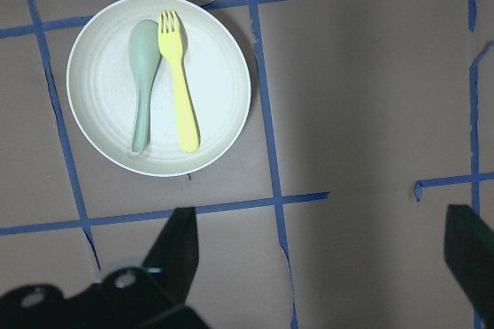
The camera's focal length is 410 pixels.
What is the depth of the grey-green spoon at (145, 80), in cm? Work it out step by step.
Physical span ≈ 14.3 cm
Edges: (145, 19), (145, 145)
Span in the image = 145 - 19 = 126 px
Depth = focal length · physical span / span in the image = 410 · 14.3 / 126 = 46.5 cm
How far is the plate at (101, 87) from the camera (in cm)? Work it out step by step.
Physical span ≈ 19.8 cm
Edges: (66, 85), (250, 85)
Span in the image = 250 - 66 = 184 px
Depth = focal length · physical span / span in the image = 410 · 19.8 / 184 = 44.1 cm
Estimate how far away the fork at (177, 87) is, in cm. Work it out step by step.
Physical span ≈ 15.8 cm
Edges: (165, 11), (188, 151)
Span in the image = √((188 - 165)² + (151 - 11)²) = 142 px
Depth = focal length · physical span / span in the image = 410 · 15.8 / 142 = 45.6 cm
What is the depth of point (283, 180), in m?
0.498
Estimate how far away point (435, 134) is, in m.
0.485
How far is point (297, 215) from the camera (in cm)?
50.7
